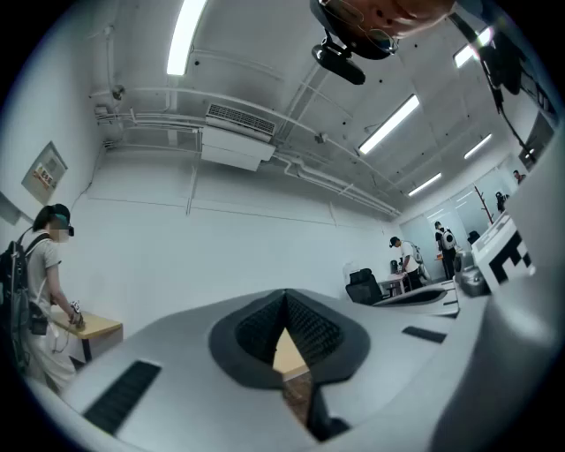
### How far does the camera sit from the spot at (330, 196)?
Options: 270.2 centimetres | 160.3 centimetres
270.2 centimetres

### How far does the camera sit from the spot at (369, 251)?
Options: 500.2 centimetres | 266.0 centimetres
266.0 centimetres

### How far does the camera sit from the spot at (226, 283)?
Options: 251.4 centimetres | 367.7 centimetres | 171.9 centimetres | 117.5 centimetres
117.5 centimetres

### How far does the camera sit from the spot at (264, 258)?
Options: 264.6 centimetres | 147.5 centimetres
147.5 centimetres

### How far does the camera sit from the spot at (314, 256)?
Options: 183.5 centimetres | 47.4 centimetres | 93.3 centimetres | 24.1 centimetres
183.5 centimetres

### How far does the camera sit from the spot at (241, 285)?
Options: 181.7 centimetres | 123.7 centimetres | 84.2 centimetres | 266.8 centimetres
123.7 centimetres

